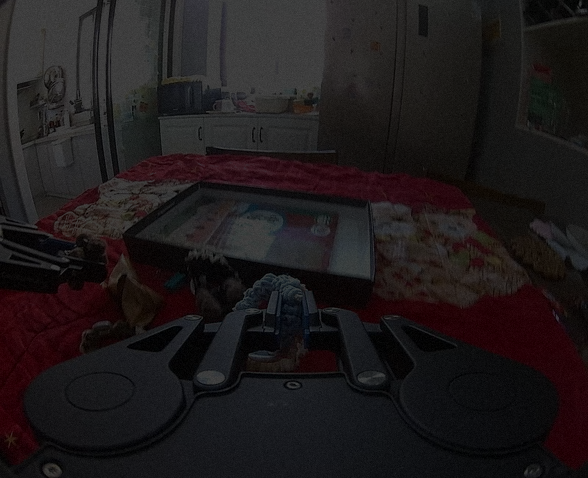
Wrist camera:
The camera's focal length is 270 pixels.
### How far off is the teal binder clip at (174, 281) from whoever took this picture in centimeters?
29.4 cm from the camera.

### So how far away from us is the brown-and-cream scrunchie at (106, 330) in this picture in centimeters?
20.6 cm from the camera.

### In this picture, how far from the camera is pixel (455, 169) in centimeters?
Maybe 135.5 cm.

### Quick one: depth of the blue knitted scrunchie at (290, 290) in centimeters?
Depth: 13.7 cm.

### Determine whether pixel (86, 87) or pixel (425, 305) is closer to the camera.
I'd say pixel (425, 305).

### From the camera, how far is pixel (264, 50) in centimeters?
I'd say 198.7 cm.

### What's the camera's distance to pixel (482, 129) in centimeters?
About 121.7 cm.

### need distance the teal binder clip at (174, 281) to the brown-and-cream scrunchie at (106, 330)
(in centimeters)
They're about 10.4 cm apart.

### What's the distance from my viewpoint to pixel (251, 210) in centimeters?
That's 46.1 cm.

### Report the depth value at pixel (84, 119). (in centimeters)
Depth: 247.3 cm.

